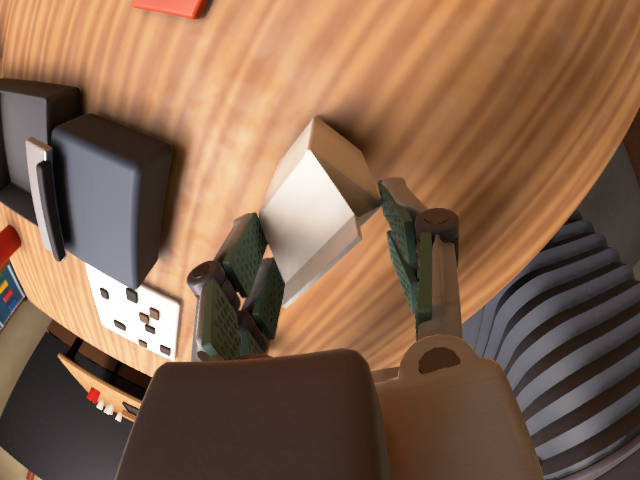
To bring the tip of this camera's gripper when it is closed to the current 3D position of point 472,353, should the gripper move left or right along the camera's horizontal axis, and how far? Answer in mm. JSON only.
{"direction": "right", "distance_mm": 26}

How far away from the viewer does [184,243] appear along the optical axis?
27.9cm

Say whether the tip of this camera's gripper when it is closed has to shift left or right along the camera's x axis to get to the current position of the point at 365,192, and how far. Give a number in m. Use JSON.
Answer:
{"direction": "right", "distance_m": 0.019}

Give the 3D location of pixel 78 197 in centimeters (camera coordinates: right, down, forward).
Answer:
(-22.5, -4.0, 17.8)

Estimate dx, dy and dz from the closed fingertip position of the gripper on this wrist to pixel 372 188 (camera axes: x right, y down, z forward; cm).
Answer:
(2.5, -3.5, 1.1)

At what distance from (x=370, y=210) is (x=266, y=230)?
54 mm

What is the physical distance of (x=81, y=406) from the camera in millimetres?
1721

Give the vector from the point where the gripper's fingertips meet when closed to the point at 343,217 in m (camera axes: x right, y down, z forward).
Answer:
(0.005, -0.015, -0.031)

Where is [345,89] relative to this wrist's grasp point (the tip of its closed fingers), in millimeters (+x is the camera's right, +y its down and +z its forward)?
(15, -120, 46)

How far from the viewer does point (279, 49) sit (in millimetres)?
165

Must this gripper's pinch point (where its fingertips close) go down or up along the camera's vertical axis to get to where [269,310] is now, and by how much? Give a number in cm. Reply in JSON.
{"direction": "down", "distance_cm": 2.9}

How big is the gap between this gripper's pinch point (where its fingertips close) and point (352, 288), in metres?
0.18

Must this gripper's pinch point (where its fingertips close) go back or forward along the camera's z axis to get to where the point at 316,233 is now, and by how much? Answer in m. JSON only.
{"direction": "back", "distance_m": 0.022}

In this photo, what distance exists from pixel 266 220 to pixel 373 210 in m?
0.06

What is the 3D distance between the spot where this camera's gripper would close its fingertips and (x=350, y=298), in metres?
0.19

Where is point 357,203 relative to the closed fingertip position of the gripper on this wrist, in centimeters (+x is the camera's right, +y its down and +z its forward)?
(1.4, -2.3, -0.9)

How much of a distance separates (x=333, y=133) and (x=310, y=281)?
123mm

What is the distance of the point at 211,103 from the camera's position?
0.625 feet

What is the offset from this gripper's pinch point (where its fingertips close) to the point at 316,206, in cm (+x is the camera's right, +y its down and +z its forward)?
(-0.5, -2.0, -2.1)

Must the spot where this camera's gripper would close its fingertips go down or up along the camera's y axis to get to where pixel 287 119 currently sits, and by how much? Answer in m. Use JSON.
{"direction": "up", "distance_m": 0.101}
